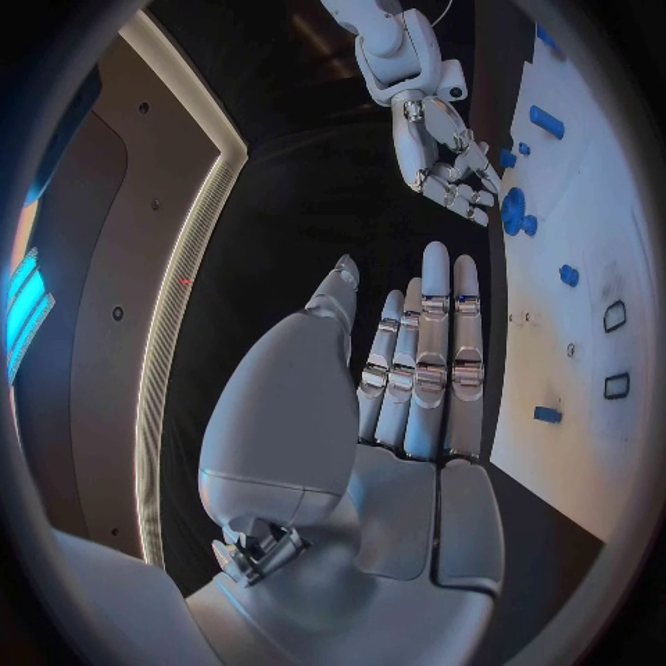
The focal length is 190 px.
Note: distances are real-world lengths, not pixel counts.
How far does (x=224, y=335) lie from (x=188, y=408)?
42.0 centimetres

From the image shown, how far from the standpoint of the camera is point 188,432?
780 millimetres

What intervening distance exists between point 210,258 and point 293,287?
71.3 centimetres

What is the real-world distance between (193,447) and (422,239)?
1298 millimetres

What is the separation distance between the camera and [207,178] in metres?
0.954

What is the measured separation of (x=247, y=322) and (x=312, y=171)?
70.8cm

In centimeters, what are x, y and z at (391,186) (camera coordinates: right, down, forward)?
(23.7, -49.9, 68.5)

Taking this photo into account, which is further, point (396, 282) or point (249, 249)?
point (249, 249)

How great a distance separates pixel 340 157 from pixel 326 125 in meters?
0.328

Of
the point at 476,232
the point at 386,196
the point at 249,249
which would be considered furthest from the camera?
the point at 249,249

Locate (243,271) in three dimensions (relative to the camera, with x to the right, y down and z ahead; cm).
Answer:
(-46.2, -25.0, 85.8)

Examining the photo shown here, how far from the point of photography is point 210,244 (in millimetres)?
1040

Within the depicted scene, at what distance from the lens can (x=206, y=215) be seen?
1002 mm

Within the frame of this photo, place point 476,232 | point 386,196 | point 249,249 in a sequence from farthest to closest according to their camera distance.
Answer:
1. point 249,249
2. point 386,196
3. point 476,232

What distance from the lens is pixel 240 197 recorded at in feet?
3.413

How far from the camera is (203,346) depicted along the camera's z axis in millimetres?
852

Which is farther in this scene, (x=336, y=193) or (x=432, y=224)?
(x=336, y=193)

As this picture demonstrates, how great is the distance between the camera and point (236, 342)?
777 millimetres

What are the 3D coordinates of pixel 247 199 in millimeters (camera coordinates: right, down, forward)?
(-559, -683, 1003)

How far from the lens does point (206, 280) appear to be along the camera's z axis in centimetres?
96.4

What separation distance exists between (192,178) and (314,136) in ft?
2.771

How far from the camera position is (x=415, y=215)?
62.9 centimetres
